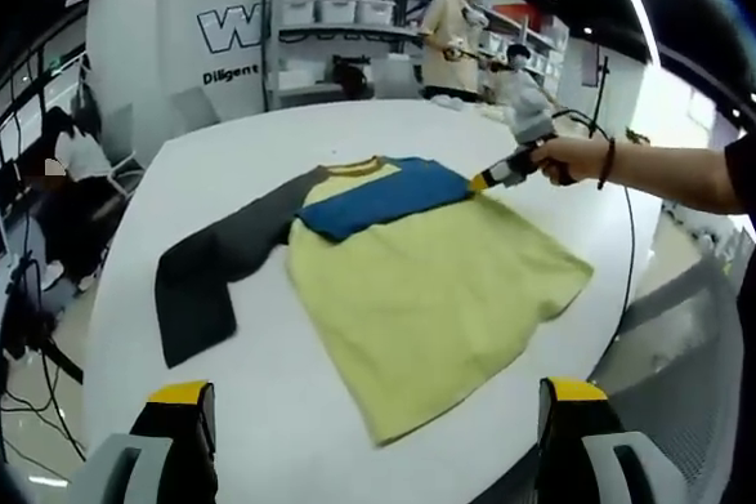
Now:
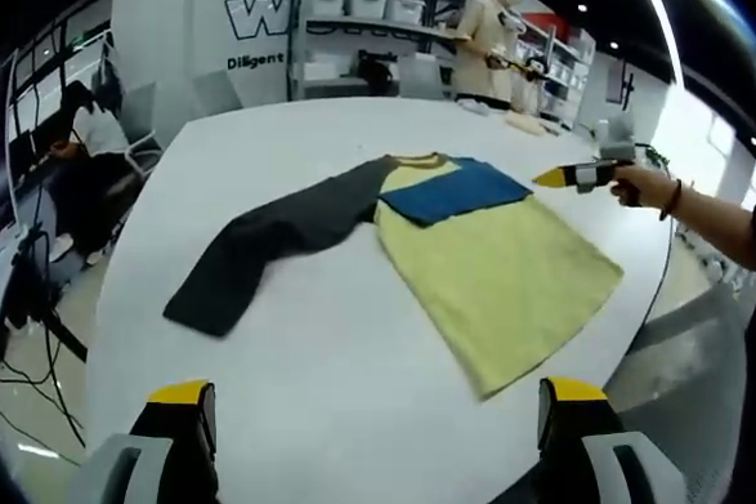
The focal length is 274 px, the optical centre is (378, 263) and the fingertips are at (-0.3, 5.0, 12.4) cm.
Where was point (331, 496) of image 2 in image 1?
[322, 501]
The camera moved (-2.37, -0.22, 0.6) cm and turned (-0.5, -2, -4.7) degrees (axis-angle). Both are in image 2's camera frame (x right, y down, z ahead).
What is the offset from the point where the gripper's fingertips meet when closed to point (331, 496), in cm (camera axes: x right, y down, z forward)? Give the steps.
Same point in image 1: (322, 501)
Lens distortion: too large to triangulate
Depth ≈ 13.3 cm
Right of the camera ≈ -3.2 cm
Down from the camera ≈ 15.8 cm
From the fingertips = (right, down, depth) − fingertips = (-3.2, 15.8, 13.3) − (-0.3, 5.0, 12.4) = (-2.9, 10.8, 0.9) cm
If I closed now, would that point be between the fingertips? no
